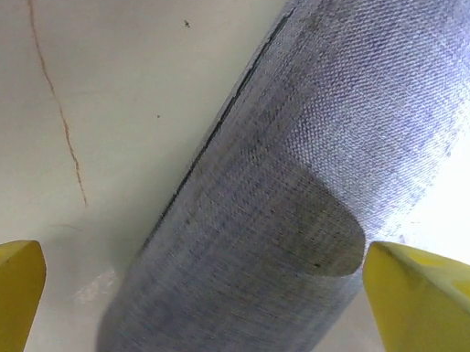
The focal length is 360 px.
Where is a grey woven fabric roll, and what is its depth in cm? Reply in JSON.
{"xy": [313, 122], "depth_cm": 9.4}
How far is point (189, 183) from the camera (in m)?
0.110
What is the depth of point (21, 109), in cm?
10.3
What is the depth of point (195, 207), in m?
0.106
